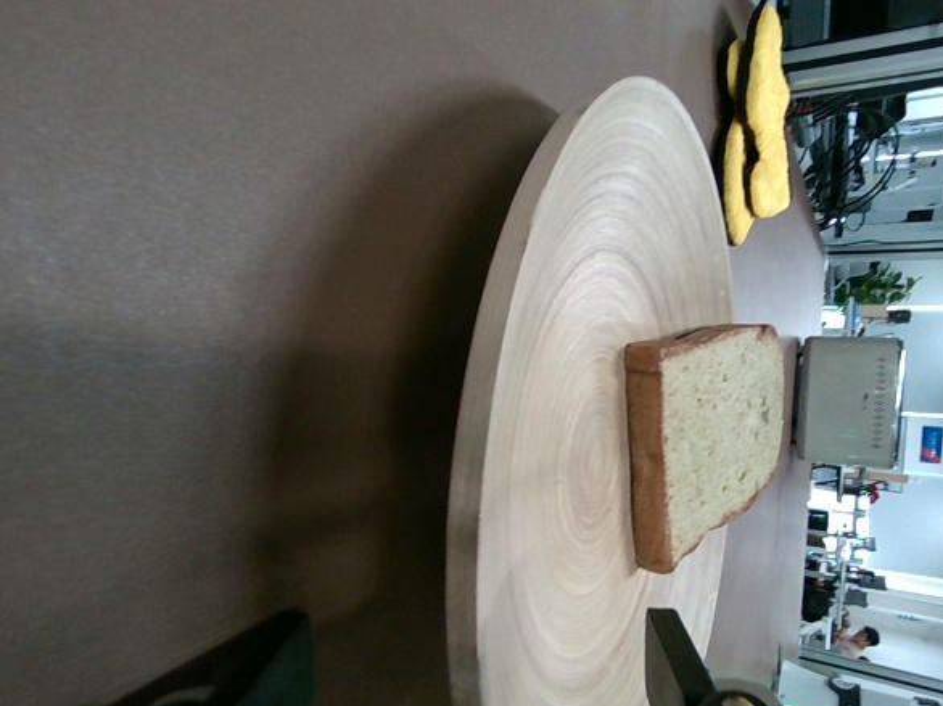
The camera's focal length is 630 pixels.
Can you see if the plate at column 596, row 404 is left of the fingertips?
no
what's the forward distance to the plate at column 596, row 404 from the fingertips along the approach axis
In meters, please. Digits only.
0.114
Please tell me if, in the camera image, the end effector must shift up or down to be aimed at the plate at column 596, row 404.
up
